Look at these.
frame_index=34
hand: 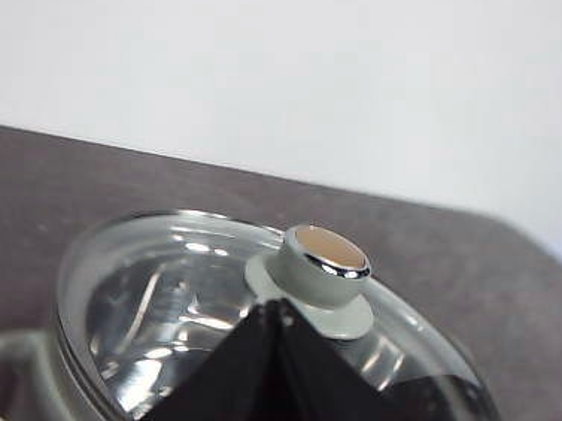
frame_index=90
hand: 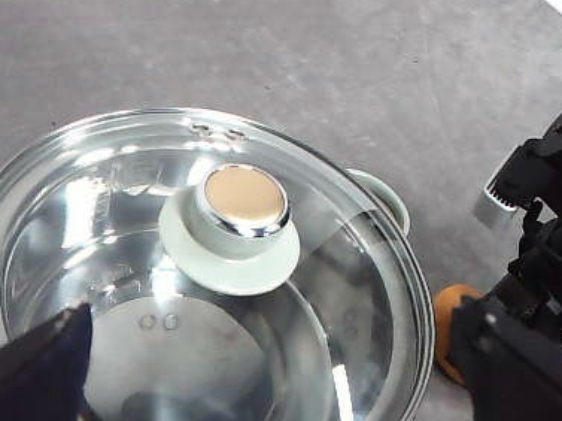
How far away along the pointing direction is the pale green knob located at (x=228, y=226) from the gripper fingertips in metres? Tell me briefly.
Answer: Estimated 0.159 m.
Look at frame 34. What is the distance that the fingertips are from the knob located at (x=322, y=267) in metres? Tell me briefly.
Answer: 0.187 m, roughly.
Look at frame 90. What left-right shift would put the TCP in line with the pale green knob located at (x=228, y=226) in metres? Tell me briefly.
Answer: Best guess: 0.020 m to the left.
